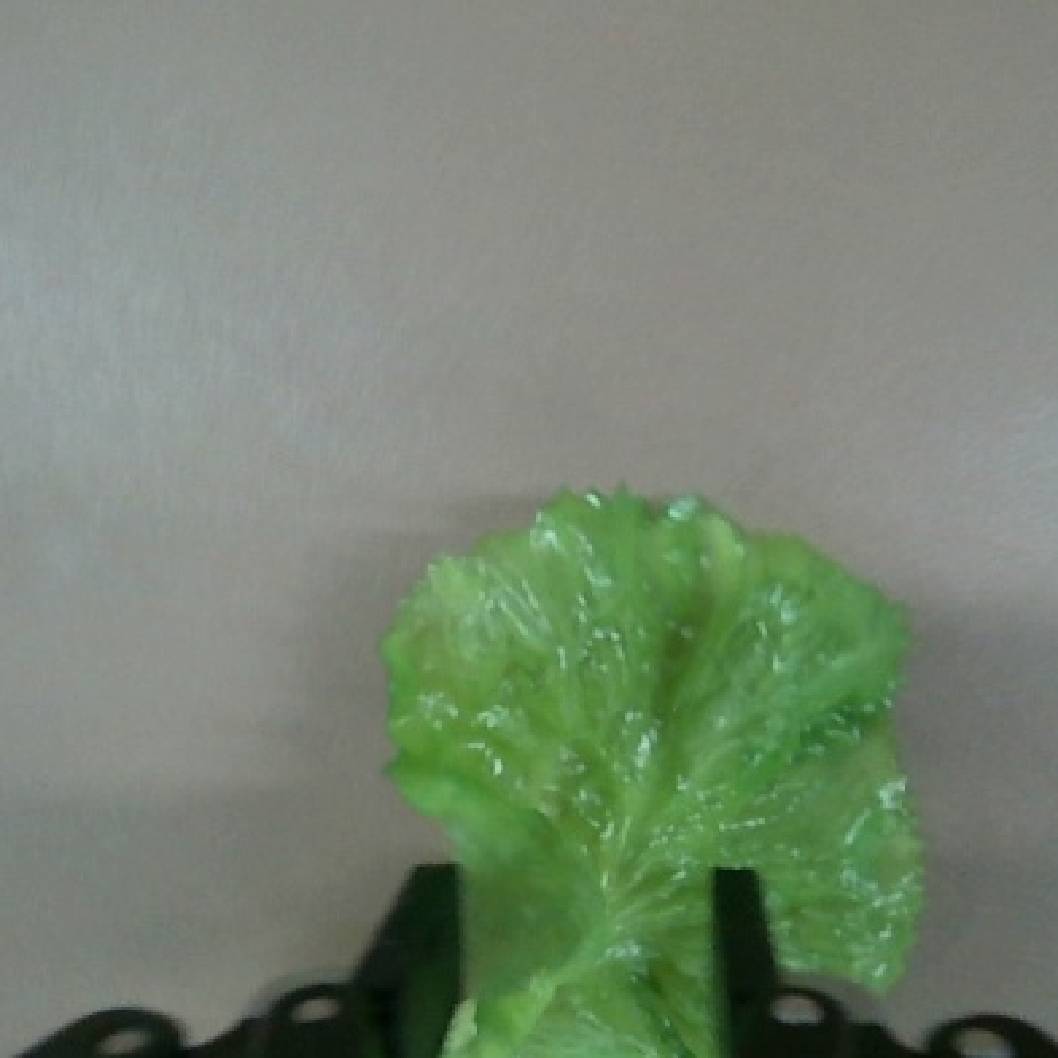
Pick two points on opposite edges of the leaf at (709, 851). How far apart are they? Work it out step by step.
Actual size ≈ 9.1 cm
Edge pixels: (451, 845), (922, 857)
Apparent size = √((922 − 451)² + (857 − 845)²) = 471 px
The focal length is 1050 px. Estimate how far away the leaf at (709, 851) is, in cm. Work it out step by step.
Distance = focal length × actual size ÷ apparent size = 1050 × 9.1 ÷ 471 = 20.3 cm
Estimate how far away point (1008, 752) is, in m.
0.228
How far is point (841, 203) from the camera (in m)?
0.217
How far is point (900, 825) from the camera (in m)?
0.203
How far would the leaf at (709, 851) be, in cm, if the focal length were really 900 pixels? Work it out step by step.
Distance = focal length × actual size ÷ apparent size = 900 × 9.1 ÷ 471 = 17.4 cm
